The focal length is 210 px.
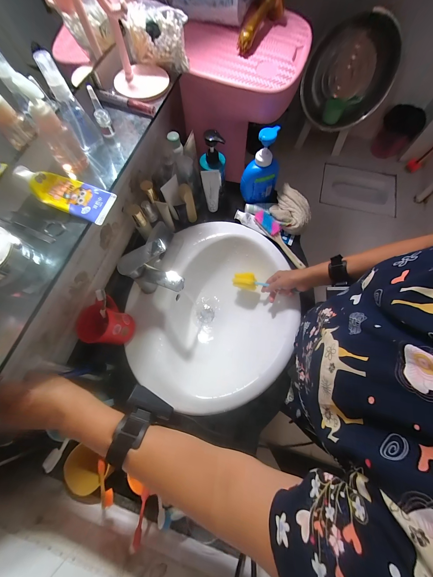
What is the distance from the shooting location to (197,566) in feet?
1.106

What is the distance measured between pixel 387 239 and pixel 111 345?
2.224m

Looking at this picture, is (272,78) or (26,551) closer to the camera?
(26,551)

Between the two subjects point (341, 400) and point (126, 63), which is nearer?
point (341, 400)

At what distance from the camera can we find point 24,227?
284mm

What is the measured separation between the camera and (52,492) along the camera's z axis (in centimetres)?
39.1

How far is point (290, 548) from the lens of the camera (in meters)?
0.159

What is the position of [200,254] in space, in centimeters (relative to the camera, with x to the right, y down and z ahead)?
(-5.1, -10.7, 67.7)

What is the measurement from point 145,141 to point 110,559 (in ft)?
2.799

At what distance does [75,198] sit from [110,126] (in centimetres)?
14.9

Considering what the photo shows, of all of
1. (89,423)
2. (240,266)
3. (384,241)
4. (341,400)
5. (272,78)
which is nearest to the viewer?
(341,400)

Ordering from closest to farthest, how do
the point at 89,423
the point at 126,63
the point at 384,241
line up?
the point at 89,423, the point at 126,63, the point at 384,241

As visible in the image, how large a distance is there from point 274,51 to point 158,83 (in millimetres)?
305

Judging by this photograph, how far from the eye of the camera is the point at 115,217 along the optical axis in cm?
54.2

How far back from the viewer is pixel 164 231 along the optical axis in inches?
24.57

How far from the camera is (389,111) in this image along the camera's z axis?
1.670m

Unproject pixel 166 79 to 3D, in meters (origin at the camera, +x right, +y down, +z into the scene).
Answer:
(-0.094, -0.396, 0.402)

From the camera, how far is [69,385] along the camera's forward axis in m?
0.295

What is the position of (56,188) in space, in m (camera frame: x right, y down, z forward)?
(-0.223, -0.140, 0.297)

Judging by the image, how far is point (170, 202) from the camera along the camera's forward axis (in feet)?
1.944

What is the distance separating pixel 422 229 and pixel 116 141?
2287 millimetres

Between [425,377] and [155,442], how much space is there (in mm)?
291

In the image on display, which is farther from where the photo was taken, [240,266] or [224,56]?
[240,266]
